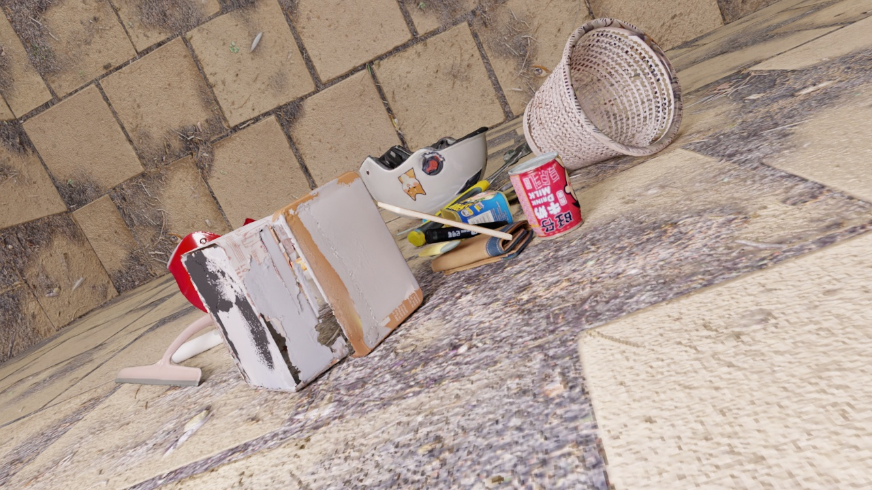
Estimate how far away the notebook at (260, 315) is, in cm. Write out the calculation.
Endpoints: (234, 291), (279, 328)
True size: about 11.1 cm
Size in pixels = sqrt((279 - 234)^2 + (328 - 291)^2) = 58 px
Focal length: about 630 px
Depth = focal length * true size / size in pixels = 630 * 11.1 / 58 = 120.6 cm
